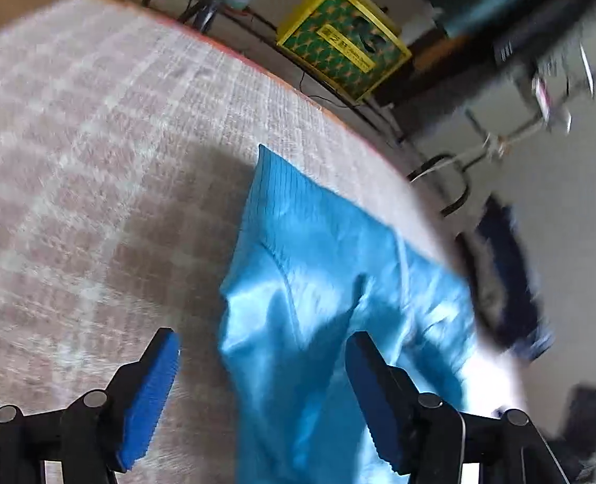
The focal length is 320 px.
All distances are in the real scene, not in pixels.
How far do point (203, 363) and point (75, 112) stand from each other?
193 millimetres

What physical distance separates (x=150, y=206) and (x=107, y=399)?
148mm

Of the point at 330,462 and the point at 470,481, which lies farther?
the point at 470,481

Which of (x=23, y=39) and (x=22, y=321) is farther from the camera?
(x=23, y=39)

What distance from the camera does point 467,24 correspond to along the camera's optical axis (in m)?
0.615

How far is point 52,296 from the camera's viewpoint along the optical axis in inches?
4.88

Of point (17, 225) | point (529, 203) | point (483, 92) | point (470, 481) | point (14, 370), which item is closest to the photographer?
point (14, 370)

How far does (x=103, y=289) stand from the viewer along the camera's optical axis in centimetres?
14.6

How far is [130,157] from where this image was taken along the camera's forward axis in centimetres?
19.7

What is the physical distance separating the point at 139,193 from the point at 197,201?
0.143 ft

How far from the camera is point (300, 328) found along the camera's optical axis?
0.608ft

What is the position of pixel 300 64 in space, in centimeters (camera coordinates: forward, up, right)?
(87.9, 53.4, 1.9)

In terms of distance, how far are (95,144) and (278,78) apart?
1.081 ft

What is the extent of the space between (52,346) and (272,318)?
0.385ft

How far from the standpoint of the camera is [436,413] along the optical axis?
77 millimetres

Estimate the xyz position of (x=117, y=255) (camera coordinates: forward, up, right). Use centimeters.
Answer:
(16.0, -0.7, -9.9)

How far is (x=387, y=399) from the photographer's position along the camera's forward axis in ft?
0.275

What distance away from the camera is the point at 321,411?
0.546 ft

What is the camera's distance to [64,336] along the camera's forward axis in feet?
0.393

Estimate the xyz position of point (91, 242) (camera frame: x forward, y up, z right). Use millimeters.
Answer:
(152, 1, -112)

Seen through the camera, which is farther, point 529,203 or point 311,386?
point 529,203

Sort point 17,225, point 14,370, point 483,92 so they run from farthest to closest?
point 483,92 > point 17,225 > point 14,370

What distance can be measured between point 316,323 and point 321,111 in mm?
381
